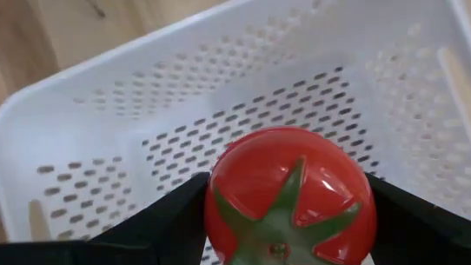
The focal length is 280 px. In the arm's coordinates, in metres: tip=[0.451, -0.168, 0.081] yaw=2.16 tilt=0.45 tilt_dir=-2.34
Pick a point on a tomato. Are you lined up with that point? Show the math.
Tomato: pixel (291, 223)
Spot straight below the gripper: (286, 184)
Gap right in the image ≈ 0.002 m
Gap up in the image ≈ -0.008 m
Image right, in the arm's axes = (cos(yaw), sin(yaw)) = (cos(2.16), sin(2.16)) = (-0.556, 0.831)
Image up, in the arm's axes = (-sin(yaw), cos(yaw)) = (-0.831, -0.556)
Move = gap right × image right + gap up × image up = 0.002 × (-0.556, 0.831) + (-0.008) × (-0.831, -0.556) = (0.006, 0.006) m
Target = tip + move = (0.451, -0.168) + (0.006, 0.006) = (0.457, -0.162) m
Length of the move = √(0.006² + 0.006²) = 0.008 m
Lined up (within 0.02 m)? 0.008 < 0.02, so yes
